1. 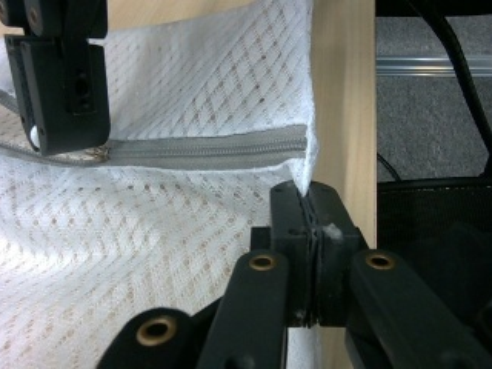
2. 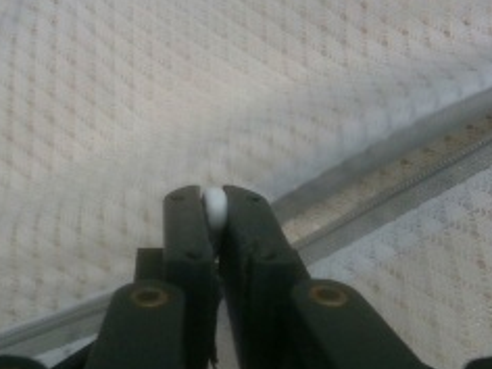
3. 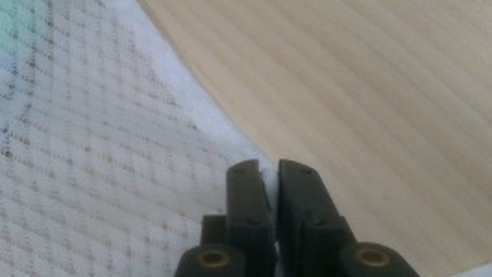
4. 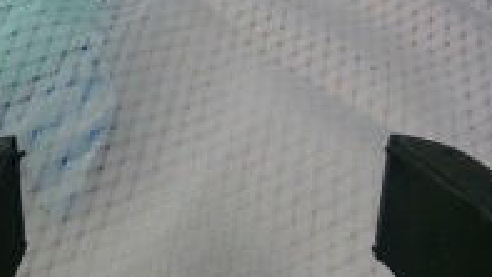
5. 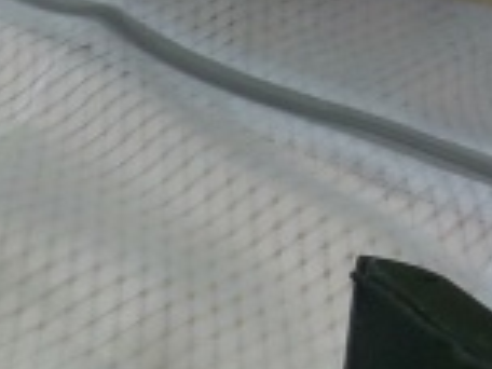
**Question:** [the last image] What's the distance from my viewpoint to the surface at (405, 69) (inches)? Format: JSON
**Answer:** {"result_in": 10.4}

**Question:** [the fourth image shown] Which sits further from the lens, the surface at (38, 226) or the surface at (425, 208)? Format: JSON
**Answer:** {"result": "surface at (38, 226)"}

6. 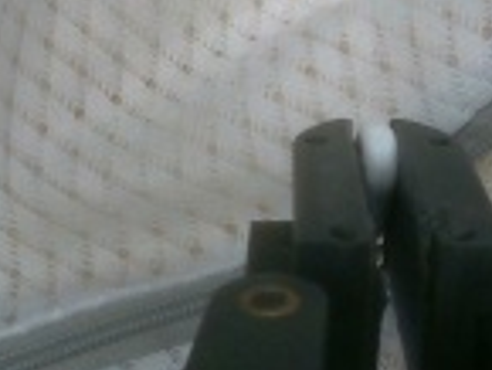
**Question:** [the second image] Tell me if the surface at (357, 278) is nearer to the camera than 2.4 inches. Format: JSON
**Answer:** {"result": false}

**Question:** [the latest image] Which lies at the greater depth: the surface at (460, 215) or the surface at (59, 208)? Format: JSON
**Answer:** {"result": "surface at (59, 208)"}

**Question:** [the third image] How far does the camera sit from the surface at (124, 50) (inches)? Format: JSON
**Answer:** {"result_in": 6.2}

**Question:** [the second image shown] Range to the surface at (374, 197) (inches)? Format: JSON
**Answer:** {"result_in": 5.4}

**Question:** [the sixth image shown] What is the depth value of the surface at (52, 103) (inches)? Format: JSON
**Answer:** {"result_in": 5.6}

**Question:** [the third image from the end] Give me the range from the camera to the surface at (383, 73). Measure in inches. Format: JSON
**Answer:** {"result_in": 8.7}

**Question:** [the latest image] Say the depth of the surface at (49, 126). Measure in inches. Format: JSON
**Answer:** {"result_in": 5.6}

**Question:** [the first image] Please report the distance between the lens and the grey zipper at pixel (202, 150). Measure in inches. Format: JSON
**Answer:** {"result_in": 6.1}

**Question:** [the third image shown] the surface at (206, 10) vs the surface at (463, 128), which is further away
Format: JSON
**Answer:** {"result": "surface at (206, 10)"}

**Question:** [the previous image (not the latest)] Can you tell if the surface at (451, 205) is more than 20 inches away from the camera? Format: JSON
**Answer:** {"result": false}

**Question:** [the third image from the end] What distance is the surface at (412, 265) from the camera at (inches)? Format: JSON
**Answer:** {"result_in": 3.7}

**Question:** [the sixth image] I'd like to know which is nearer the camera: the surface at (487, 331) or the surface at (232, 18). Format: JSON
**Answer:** {"result": "surface at (487, 331)"}

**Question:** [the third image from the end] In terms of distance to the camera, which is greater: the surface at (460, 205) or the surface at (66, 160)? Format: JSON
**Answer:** {"result": "surface at (66, 160)"}

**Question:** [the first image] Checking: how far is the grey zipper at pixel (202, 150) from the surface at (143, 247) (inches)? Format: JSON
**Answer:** {"result_in": 2.1}

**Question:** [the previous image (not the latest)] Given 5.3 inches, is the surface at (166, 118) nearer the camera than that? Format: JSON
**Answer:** {"result": false}

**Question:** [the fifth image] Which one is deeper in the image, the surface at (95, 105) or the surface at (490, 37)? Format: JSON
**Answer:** {"result": "surface at (490, 37)"}

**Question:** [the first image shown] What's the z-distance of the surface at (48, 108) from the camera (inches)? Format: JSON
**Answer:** {"result_in": 4.7}

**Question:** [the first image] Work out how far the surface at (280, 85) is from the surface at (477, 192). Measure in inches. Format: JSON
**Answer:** {"result_in": 7.9}

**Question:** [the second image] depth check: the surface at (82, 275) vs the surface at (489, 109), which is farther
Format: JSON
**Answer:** {"result": "surface at (489, 109)"}

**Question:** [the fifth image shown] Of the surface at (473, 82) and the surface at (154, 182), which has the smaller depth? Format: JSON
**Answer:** {"result": "surface at (154, 182)"}

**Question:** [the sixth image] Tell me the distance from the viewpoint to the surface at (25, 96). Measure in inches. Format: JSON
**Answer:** {"result_in": 5.7}

